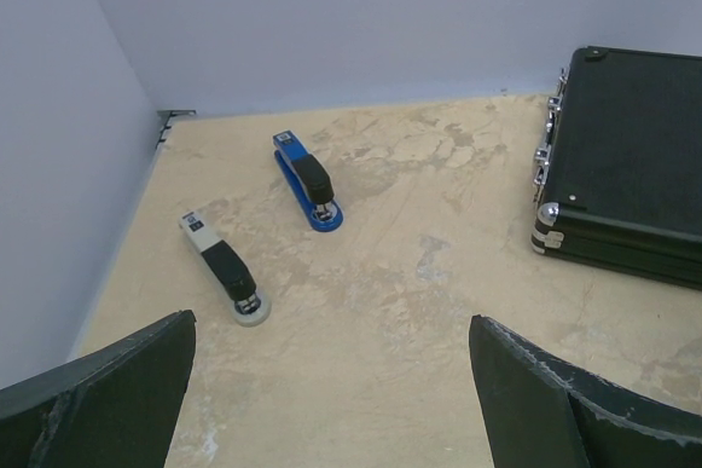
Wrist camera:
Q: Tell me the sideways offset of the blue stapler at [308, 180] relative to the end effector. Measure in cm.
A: 4.0 cm left
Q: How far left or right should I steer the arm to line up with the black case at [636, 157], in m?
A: 0.278 m right
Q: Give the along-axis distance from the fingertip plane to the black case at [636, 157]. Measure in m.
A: 0.280 m
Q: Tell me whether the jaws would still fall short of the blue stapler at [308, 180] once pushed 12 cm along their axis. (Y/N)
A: Y
